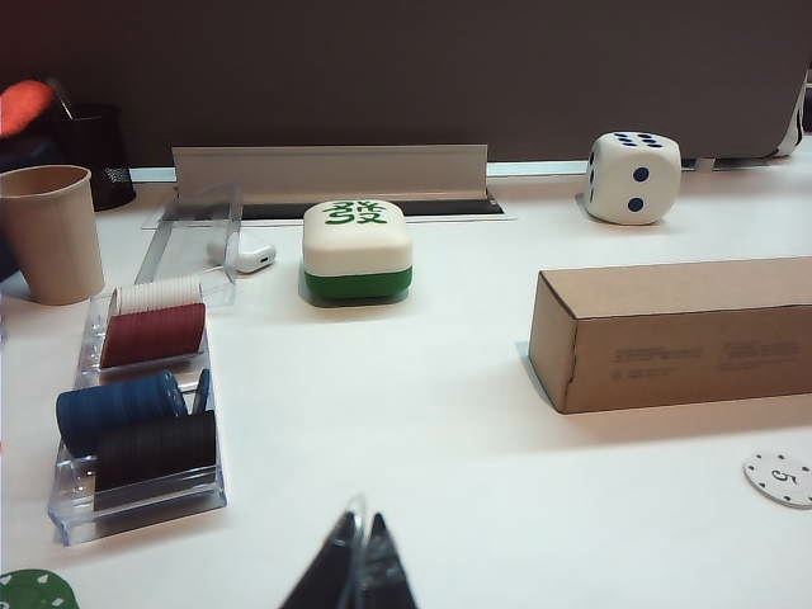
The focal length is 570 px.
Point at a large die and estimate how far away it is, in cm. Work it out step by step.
Location: (632, 175)
Edges: (628, 224), (638, 132)
Apparent span = √((638 - 628)² + (224 - 132)²) = 93 px
Physical span ≈ 10.3 cm
Distance = focal length × physical span / apparent span = 570 × 10.3 / 93 = 63.1 cm
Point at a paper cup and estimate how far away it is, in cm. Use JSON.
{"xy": [52, 231], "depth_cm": 42.7}
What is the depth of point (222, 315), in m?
0.447
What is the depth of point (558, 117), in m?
0.721
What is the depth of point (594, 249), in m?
0.567
